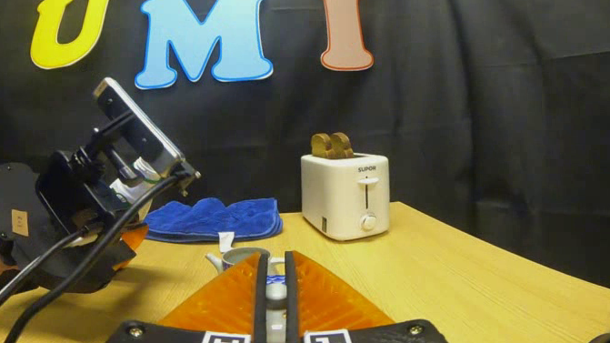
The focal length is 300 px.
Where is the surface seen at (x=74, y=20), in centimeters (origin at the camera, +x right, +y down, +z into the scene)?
(-69.7, -49.7, 54.7)

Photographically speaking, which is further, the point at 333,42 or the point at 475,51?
the point at 333,42

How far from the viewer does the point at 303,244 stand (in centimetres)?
51.6

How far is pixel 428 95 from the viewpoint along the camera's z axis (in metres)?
0.691

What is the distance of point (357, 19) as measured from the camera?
0.699 meters

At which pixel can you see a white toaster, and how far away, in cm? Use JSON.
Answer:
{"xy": [345, 196], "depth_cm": 49.3}

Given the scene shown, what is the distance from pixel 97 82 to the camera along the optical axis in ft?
1.976

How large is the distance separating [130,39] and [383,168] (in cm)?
74.0

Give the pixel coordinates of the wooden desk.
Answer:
(483, 305)

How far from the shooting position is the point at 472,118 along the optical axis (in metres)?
0.609

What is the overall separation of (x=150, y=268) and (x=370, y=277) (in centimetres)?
32.6

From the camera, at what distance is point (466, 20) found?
57.0 cm

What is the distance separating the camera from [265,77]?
0.679 m

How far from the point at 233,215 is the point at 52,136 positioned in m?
0.598

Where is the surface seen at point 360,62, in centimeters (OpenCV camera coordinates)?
(15.7, -32.6, 71.7)

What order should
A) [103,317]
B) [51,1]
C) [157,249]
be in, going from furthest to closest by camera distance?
[51,1]
[157,249]
[103,317]

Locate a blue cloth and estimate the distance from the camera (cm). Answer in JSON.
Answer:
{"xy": [213, 217], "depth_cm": 54.9}

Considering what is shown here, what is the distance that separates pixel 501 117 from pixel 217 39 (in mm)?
735

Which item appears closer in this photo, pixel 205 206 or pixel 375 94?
pixel 205 206

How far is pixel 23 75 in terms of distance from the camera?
0.523 meters
